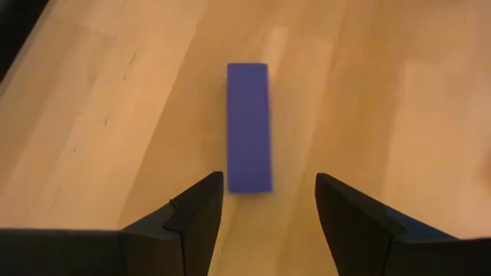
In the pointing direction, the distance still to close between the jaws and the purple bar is 35 millimetres.
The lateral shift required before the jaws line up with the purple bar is 10 millimetres to the left.
